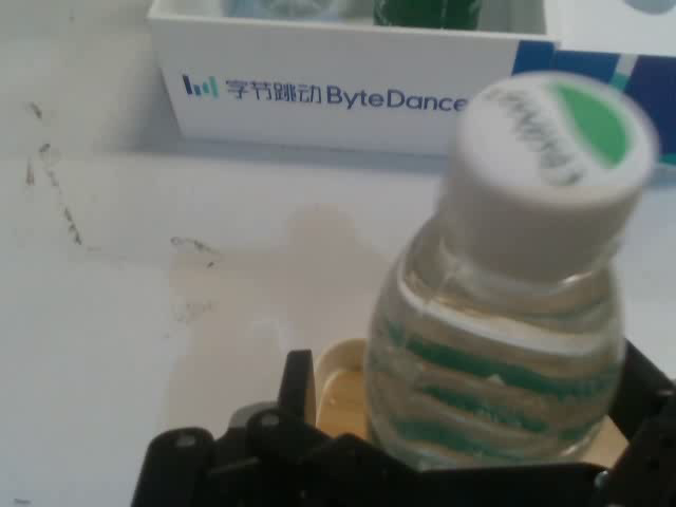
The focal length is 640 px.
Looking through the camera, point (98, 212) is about 34.4 centimetres away.
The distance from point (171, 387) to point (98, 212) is 11.5 centimetres.
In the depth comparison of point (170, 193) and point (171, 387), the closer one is point (171, 387).
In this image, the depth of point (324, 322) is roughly 30.2 centimetres.
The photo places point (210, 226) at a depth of 33.7 centimetres.
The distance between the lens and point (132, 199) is 35.0 centimetres.
